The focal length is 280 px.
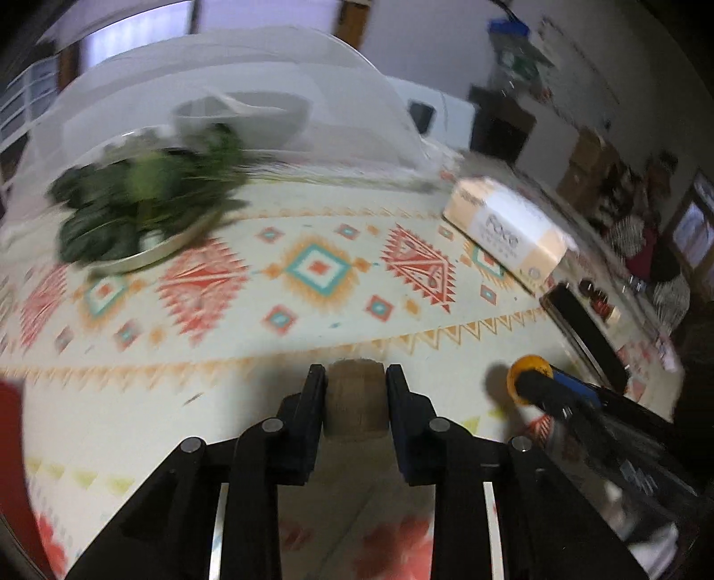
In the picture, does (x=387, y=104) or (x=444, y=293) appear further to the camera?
(x=387, y=104)

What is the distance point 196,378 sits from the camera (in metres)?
0.13

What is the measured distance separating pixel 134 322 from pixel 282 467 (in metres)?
0.15

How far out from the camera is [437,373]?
6.72 inches

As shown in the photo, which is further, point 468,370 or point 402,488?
point 468,370

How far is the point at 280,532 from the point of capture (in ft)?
0.31

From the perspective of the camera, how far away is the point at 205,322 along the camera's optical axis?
15.7cm

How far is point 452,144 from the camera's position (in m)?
0.78

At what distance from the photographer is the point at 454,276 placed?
0.773 feet

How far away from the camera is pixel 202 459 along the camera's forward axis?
2.43 inches

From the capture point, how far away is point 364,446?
0.13m

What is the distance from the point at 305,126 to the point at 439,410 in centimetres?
31.9

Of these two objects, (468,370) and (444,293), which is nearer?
(468,370)

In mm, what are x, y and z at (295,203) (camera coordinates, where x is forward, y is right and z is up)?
(258, -61, 98)

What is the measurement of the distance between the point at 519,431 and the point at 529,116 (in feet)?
5.21

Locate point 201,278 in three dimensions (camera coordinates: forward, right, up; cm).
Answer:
(17.7, -11.3, 1.6)

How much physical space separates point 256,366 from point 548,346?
24.4 centimetres
